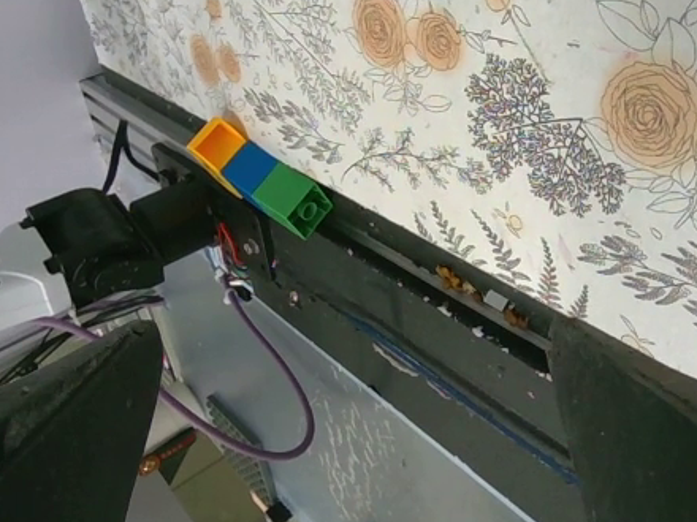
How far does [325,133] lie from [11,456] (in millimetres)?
349

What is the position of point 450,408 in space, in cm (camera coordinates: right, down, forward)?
(6.5, 9.4, 43.7)

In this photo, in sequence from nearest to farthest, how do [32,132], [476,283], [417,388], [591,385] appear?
[591,385] → [476,283] → [417,388] → [32,132]

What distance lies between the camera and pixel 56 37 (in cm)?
76.8

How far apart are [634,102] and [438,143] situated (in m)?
0.113

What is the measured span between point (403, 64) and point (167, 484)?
267.0 cm

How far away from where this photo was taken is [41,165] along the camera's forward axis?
82.0cm

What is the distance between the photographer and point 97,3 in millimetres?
646

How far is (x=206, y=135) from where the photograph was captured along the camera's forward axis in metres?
0.506

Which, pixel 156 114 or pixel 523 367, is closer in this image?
pixel 523 367

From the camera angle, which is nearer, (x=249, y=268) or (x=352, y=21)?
(x=352, y=21)

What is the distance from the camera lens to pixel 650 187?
25.3 centimetres

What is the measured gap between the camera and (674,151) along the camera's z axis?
0.783 feet

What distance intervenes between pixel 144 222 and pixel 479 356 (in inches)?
12.45

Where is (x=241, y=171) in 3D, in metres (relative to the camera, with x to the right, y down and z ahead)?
(-0.077, -0.065, 0.497)

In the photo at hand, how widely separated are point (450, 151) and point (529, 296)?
0.086 m

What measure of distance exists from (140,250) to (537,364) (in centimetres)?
33.8

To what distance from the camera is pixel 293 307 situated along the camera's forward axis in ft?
1.832

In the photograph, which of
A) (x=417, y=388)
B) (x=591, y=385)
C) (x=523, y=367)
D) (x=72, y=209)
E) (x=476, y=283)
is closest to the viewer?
(x=591, y=385)

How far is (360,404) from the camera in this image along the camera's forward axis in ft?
1.815

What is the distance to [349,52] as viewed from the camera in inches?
14.32

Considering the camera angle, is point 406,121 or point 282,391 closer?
point 406,121

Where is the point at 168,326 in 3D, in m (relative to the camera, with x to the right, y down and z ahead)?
(-0.259, 0.094, 0.993)
